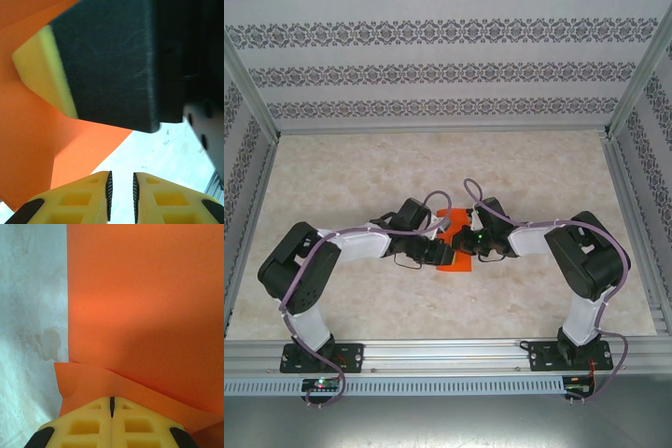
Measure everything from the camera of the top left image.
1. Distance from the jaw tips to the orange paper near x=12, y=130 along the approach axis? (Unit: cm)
0.9 centimetres.
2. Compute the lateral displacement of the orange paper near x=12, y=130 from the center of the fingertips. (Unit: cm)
Left 5.6 centimetres.
